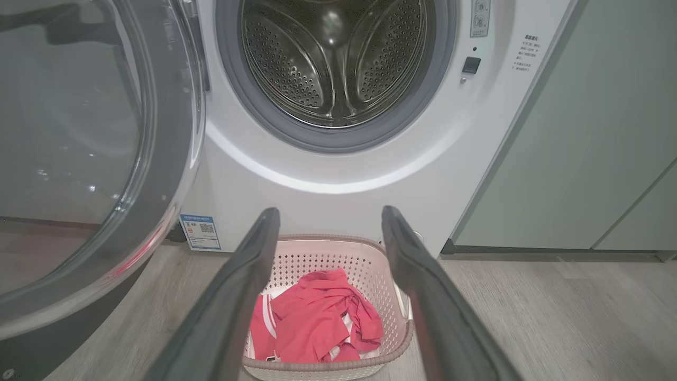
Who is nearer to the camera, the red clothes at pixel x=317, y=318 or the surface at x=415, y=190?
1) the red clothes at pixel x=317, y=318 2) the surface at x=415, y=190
1
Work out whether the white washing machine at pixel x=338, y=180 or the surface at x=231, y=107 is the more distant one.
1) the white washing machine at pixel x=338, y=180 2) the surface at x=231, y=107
1
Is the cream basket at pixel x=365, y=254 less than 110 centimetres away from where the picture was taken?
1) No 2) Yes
2
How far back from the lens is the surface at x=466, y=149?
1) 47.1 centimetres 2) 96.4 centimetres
1
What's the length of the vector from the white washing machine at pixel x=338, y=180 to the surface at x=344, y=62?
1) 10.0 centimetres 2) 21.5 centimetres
2
